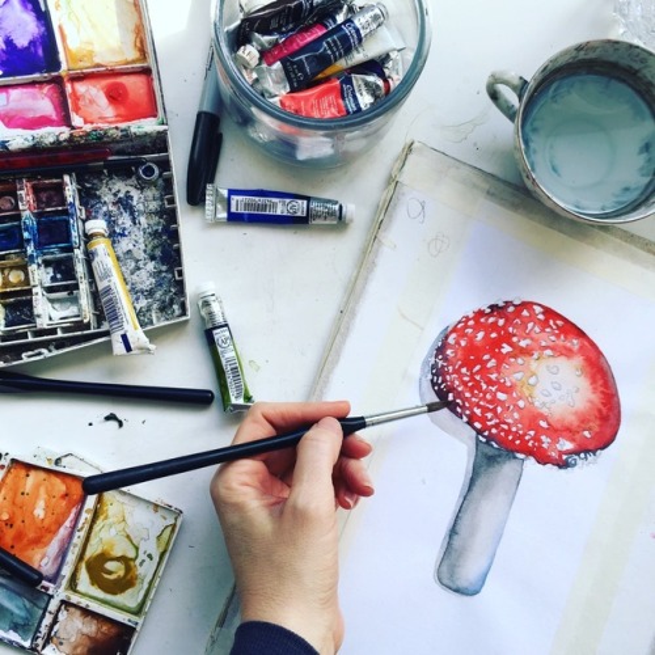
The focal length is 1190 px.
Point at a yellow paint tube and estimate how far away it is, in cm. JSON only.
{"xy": [114, 294], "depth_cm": 63.6}
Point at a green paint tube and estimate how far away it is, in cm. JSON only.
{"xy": [223, 351], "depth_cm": 65.3}
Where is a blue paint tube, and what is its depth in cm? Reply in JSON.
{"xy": [273, 207], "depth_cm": 66.6}
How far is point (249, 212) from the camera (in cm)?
66.6
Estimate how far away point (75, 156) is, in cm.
64.6
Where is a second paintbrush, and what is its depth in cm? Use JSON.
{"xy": [237, 452], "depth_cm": 60.5}
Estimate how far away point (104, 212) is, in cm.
66.0
